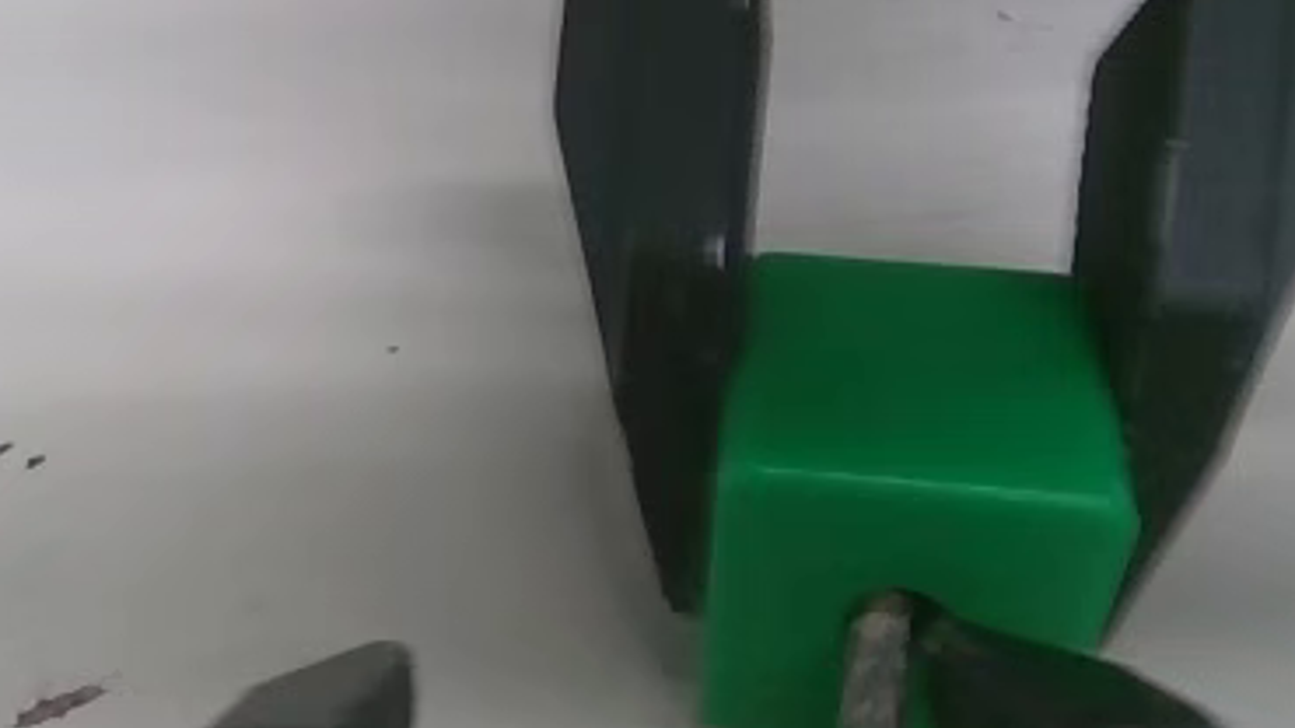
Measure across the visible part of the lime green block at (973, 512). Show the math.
True size ≈ 2.8 cm
Edge pixels: (717, 494), (1135, 524)
Apparent size = sqrt((1135 - 717)^2 + (524 - 494)^2) = 419 px
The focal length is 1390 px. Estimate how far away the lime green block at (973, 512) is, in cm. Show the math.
Depth = focal length * true size / apparent size = 1390 * 2.8 / 419 = 9.3 cm
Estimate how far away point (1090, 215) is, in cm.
10.9
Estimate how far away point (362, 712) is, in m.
0.09
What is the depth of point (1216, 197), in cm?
9.6
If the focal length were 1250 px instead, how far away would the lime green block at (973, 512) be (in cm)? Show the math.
Depth = focal length * true size / apparent size = 1250 * 2.8 / 419 = 8.4 cm
